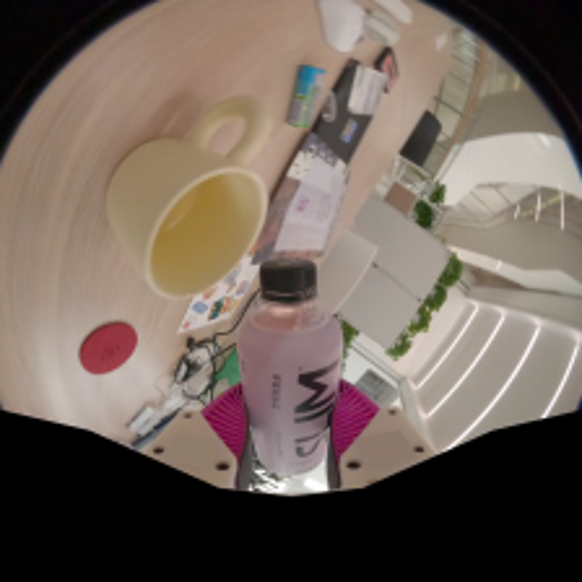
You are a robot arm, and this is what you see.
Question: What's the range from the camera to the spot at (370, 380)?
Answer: about 610.1 cm

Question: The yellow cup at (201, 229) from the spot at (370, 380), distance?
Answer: about 695.9 cm

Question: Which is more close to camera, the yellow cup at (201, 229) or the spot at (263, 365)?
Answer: the spot at (263, 365)

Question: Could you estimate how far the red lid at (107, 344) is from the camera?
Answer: about 19.4 cm

